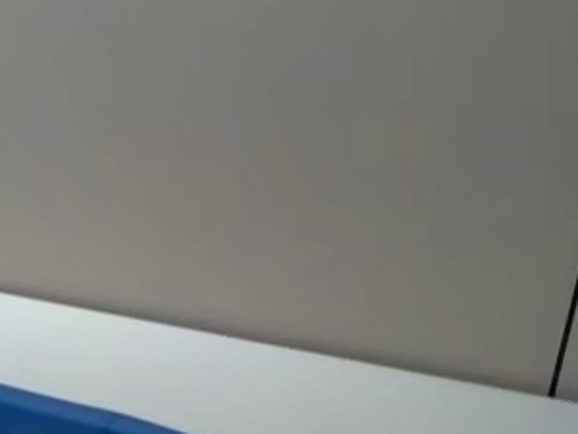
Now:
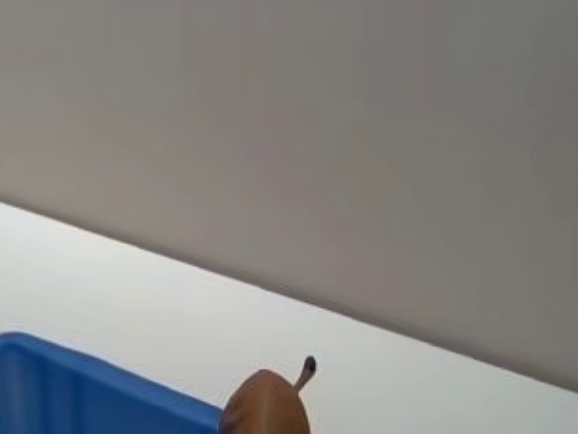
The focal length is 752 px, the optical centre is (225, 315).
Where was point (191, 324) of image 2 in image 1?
[98, 363]
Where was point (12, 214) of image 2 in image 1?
out of view
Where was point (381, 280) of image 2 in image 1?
[270, 304]
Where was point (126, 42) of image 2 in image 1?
[14, 114]
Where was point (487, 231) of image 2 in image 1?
[354, 246]
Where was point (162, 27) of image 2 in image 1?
[45, 97]
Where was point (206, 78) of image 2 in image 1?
[90, 139]
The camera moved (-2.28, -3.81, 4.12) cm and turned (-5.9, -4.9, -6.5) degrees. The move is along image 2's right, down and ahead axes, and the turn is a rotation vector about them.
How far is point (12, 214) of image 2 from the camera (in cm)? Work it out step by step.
In image 1: out of view, so can't triangulate
Estimated depth ≈ 65.9 cm
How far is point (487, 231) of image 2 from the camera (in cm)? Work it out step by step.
In image 1: (354, 246)
Lens distortion: small
Without the rotation = (354, 246) rotated by (5.9, 4.9, 6.5) degrees = (435, 184)
Disparity in x = 435 − 487 = -52 px
Pixels from centre = 435 − 225 = 210 px
Depth = (focal length × move right − pixels from centre × move ahead) / disparity = (752 × (-2.28) − 210 × 4.12) / (-52) = (-1714.56 − 865.2) / (-52) = -2579.76 / (-52) = 49.6 cm
